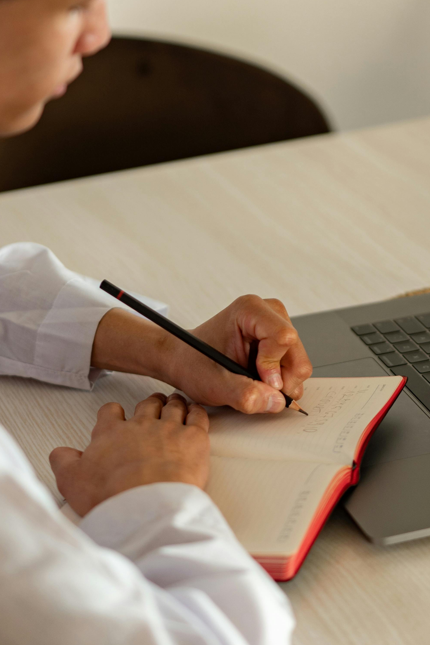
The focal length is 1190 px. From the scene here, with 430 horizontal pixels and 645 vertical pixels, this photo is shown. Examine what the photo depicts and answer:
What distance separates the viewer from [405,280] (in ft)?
4.08

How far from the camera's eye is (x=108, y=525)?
0.80 meters

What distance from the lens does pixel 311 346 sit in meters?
1.10

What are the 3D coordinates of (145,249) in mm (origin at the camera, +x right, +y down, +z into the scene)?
(-79, -82, 1338)

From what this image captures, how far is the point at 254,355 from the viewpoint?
39.7 inches

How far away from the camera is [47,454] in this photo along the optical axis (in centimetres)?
98

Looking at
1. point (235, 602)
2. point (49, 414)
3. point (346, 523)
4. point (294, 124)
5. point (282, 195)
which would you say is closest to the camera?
point (235, 602)

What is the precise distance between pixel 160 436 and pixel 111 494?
0.07 metres

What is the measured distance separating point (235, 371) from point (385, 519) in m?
0.19

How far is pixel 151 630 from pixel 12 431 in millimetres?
401

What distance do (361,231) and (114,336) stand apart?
0.41m

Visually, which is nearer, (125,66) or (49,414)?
(49,414)

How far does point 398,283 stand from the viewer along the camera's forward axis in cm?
124

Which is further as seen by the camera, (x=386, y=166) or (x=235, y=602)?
(x=386, y=166)

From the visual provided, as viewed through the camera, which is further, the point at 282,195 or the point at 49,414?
the point at 282,195

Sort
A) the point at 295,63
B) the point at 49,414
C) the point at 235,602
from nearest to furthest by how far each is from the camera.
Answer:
the point at 235,602
the point at 49,414
the point at 295,63

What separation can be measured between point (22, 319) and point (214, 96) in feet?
3.18

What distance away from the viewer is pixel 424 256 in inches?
51.0

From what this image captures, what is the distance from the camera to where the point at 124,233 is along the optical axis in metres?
1.38

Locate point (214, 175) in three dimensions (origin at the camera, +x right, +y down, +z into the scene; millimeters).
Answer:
(-1, -190, 1531)

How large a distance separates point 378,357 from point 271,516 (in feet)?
0.94

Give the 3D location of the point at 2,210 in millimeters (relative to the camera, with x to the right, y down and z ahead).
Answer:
(-261, -137, 1457)

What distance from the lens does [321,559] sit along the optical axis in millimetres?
851
